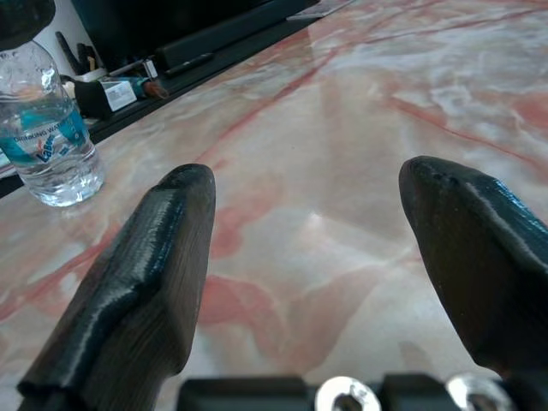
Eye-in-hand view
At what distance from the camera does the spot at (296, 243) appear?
About 182 mm.
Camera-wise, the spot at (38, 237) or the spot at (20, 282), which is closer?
The spot at (20, 282).
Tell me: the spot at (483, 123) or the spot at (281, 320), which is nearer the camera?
The spot at (281, 320).
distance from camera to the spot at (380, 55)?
About 359 mm.
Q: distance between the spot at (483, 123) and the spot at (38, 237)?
About 321 mm.
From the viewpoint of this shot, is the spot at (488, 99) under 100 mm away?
No.
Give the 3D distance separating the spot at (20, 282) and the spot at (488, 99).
About 339 mm.
